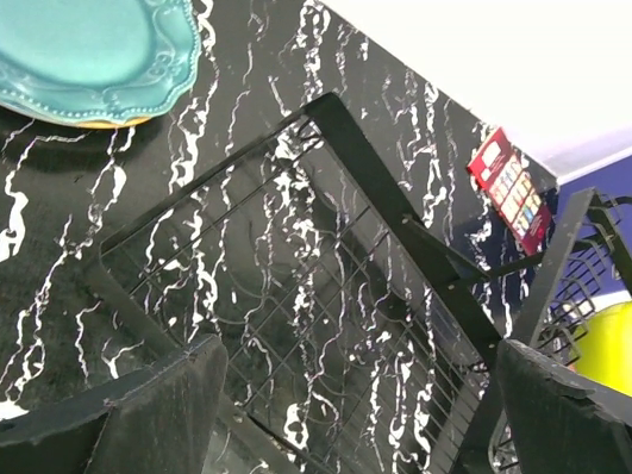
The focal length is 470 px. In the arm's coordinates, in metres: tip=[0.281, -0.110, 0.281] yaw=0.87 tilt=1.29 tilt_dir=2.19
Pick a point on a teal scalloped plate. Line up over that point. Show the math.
Teal scalloped plate: pixel (70, 62)
Spot straight below the gripper: (130, 402)
Offset right in the image: about -0.091 m
Offset up in the image: about 0.238 m
Image right, in the arm's axes = (cos(yaw), sin(yaw)) = (cos(0.87), sin(0.87)) = (0.645, 0.764)
Image up, in the arm's axes = (-sin(yaw), cos(yaw)) = (-0.764, 0.645)
Move = offset right * image right + offset up * image up = -0.091 * (0.645, 0.764) + 0.238 * (-0.764, 0.645) = (-0.241, 0.084) m
Goal = tip + move = (0.281, -0.110) + (-0.241, 0.084) = (0.040, -0.026) m
Distance to move = sqrt((-0.241)^2 + 0.084^2) = 0.255 m
Lined up before moving (within 0.02 m)? 0.255 >= 0.02, so no
